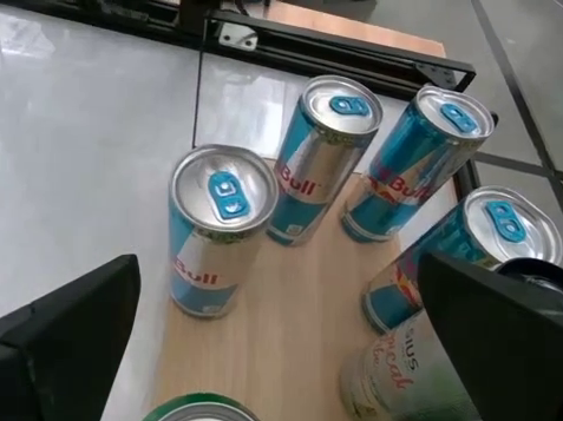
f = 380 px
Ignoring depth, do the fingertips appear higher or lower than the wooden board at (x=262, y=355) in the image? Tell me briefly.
The fingertips are higher in the image.
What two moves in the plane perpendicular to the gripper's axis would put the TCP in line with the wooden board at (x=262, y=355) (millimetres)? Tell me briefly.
Shift 4 mm right and 135 mm down.
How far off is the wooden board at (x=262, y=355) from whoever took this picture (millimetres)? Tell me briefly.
Somewhere near 273 mm.
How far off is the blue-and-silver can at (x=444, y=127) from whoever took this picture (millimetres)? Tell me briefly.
Somewhere near 237 mm.
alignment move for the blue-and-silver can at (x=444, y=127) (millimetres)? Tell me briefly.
Shift it 115 mm right and 22 mm up.
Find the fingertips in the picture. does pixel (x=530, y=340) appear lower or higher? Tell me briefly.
In the picture, pixel (x=530, y=340) appears lower than the fingertips.
